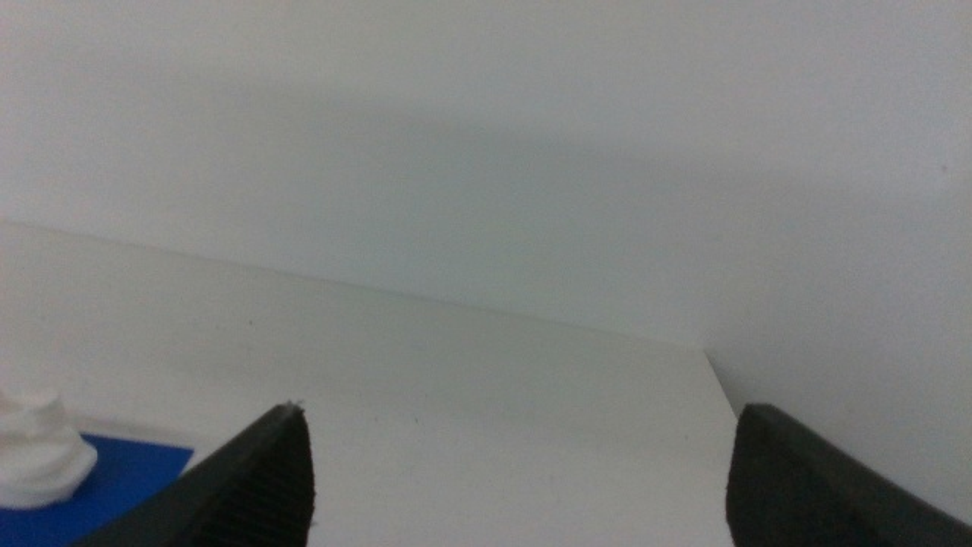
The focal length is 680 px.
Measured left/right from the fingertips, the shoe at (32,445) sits 23.4 cm left.
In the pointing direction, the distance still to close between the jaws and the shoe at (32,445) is 19.1 cm.
